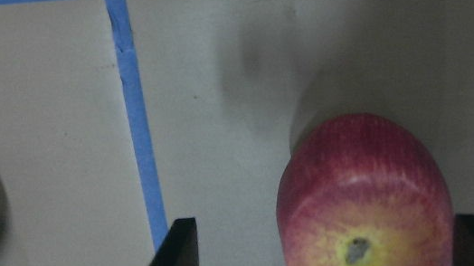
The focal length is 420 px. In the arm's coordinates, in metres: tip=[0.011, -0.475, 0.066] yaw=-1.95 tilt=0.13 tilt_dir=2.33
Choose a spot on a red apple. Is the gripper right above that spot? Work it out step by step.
Red apple: pixel (364, 209)
Where the gripper would land: (322, 225)
Offset right in the image ≈ 0.015 m
Offset up in the image ≈ 0.007 m
Image right, in the arm's axes = (cos(yaw), sin(yaw)) = (cos(-1.95), sin(-1.95)) = (-0.370, -0.929)
Image up, in the arm's axes = (-sin(yaw), cos(yaw)) = (0.929, -0.370)
Move = offset right × image right + offset up × image up = 0.015 × (-0.370, -0.929) + 0.007 × (0.929, -0.370) = (0.001, -0.017) m
New position = tip + move = (0.011, -0.475) + (0.001, -0.017) = (0.012, -0.492) m
Length of the move = √(0.001² + (-0.017)²) = 0.017 m
Lined up (within 0.02 m)? 0.017 < 0.02, so yes
